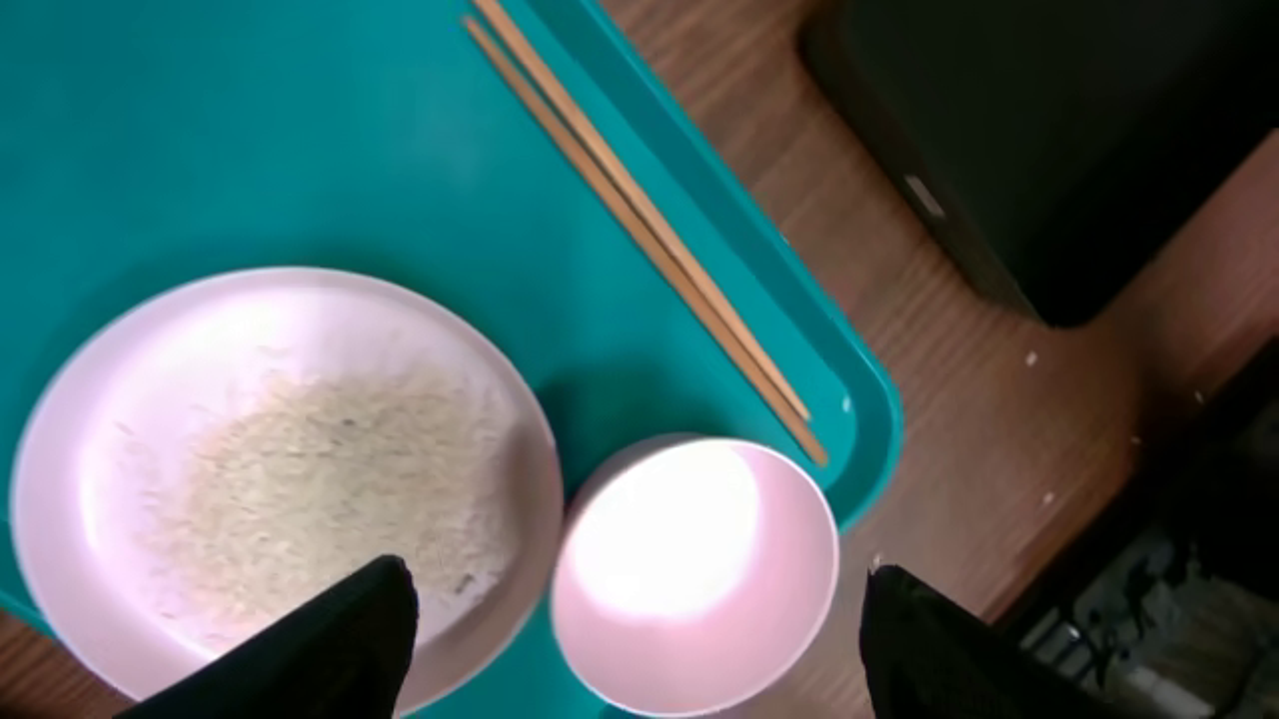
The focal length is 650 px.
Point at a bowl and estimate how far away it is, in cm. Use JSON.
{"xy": [688, 570], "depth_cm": 29.3}
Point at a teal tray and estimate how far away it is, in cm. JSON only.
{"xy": [238, 138], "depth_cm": 23.0}
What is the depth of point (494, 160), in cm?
25.1
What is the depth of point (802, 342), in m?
0.295
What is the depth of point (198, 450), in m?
0.240
